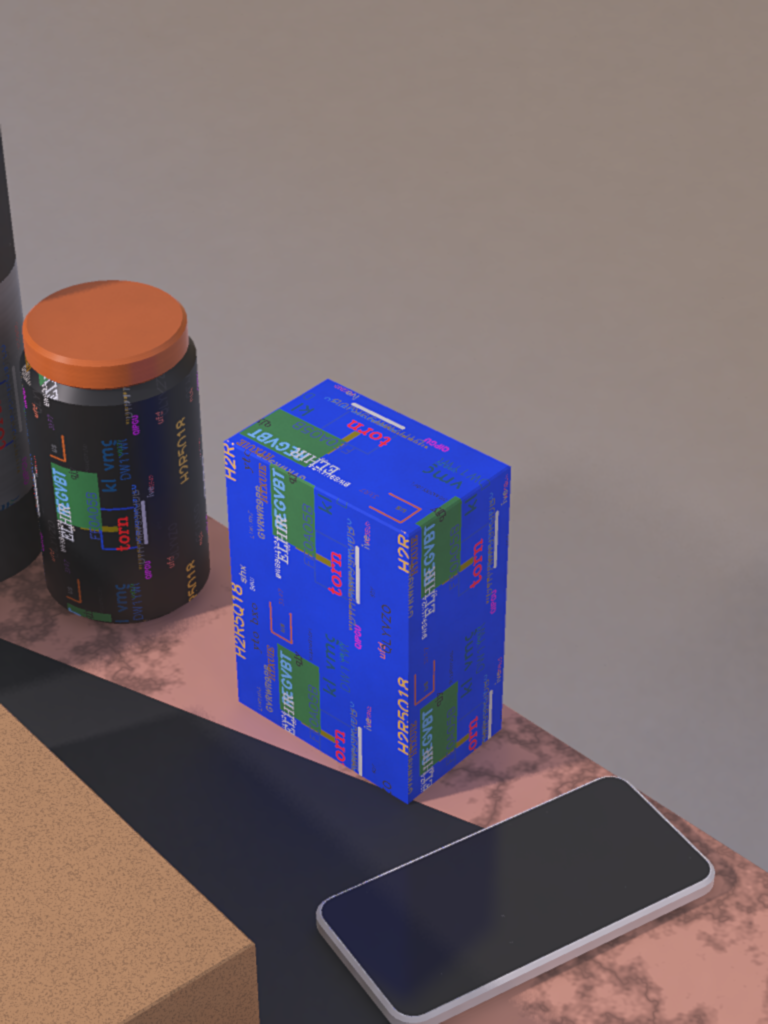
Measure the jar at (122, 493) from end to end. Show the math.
Physical span ~ 15.8 cm
Endpoints: (98, 281), (138, 622)
Span in pixels = sqrt((138 - 98)**2 + (622 - 281)**2) = 343 px
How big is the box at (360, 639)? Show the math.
Physical span ~ 16.1 cm
Endpoints: (356, 772), (369, 398)
Span in pixels = sqrt((369 - 356)**2 + (772 - 398)**2) = 374 px
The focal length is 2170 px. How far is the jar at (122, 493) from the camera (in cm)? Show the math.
Distance = focal length * physical span / span in pixels = 2170 * 15.8 / 343 = 100.0 cm
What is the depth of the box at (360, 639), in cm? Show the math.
Distance = focal length * physical span / span in pixels = 2170 * 16.1 / 374 = 93.4 cm
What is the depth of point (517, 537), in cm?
253.3
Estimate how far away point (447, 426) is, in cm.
272.1
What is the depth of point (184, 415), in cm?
96.6
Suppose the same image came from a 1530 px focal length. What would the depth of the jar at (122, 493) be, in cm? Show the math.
Distance = focal length * physical span / span in pixels = 1530 * 15.8 / 343 = 70.5 cm
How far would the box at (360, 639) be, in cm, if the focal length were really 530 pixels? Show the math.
Distance = focal length * physical span / span in pixels = 530 * 16.1 / 374 = 22.8 cm
